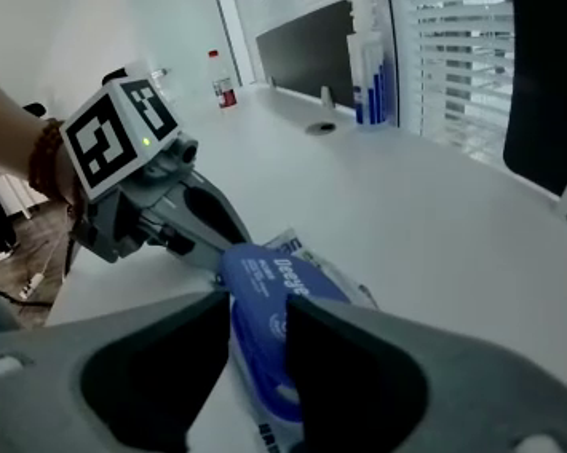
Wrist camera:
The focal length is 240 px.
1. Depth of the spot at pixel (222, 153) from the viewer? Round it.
48cm or so.
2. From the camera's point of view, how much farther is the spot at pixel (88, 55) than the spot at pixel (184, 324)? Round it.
The spot at pixel (88, 55) is farther by 148cm.
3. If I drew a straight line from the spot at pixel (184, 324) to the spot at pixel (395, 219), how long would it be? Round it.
About 24cm apart.
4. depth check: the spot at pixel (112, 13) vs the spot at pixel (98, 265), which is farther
That's the spot at pixel (112, 13).
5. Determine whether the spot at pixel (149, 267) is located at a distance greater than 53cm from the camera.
No.
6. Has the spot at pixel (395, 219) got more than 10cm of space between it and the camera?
Yes.
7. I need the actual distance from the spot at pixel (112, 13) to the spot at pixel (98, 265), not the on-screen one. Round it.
About 267cm.
